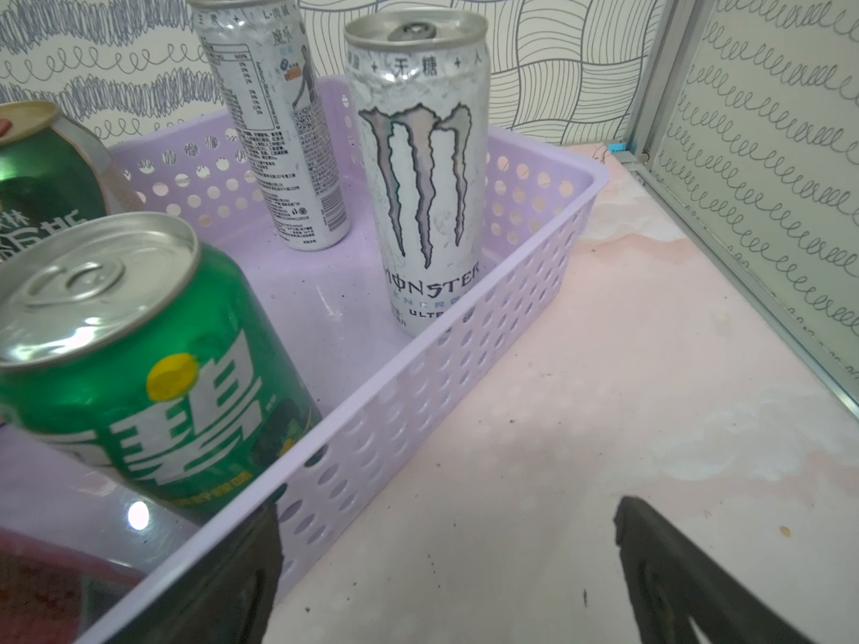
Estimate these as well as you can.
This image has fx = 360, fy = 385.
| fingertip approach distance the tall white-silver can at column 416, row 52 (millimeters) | 81 |
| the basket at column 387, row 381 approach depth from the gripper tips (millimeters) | 32 |
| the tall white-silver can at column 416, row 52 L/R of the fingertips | left |
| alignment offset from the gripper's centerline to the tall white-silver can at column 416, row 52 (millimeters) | left by 11, up by 107 |
